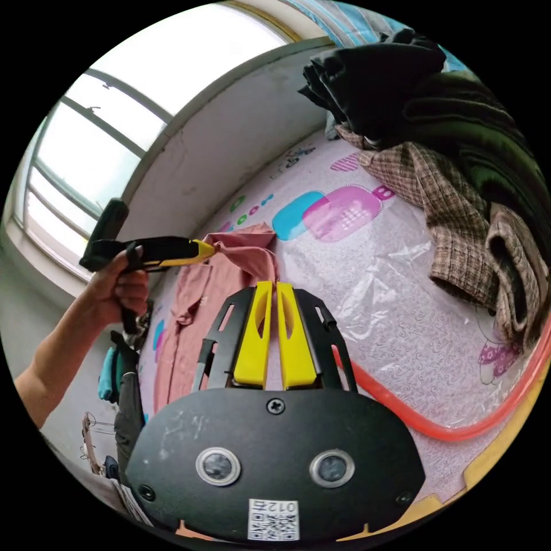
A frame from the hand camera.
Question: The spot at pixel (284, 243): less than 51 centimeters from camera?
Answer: Yes

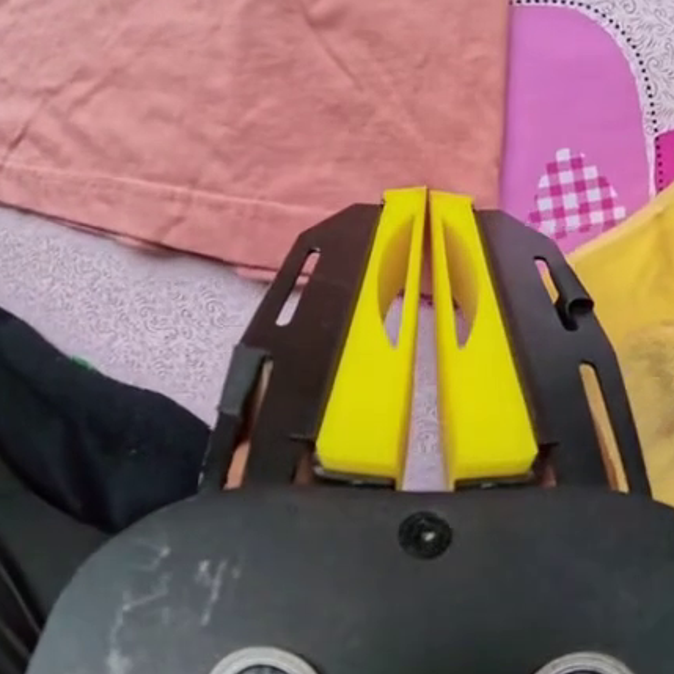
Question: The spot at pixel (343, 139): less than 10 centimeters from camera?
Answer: No

